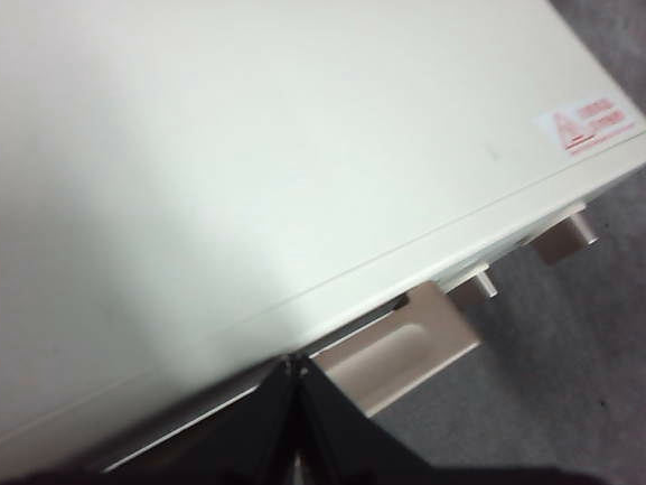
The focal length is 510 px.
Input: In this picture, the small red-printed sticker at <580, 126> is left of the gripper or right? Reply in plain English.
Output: Horizontally, the small red-printed sticker at <580, 126> is offset from the gripper to the right.
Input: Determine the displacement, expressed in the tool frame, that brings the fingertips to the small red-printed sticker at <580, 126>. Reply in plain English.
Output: The hand-frame displacement from the fingertips to the small red-printed sticker at <580, 126> is 0.117m to the right, 0.052m up and 0.115m forward.
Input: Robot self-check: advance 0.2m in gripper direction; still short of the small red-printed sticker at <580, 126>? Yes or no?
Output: No
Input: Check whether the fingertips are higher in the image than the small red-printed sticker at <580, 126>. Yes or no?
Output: No.
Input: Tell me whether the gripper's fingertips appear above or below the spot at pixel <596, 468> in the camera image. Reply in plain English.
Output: In the camera image, the gripper's fingertips are above the spot at pixel <596, 468>.
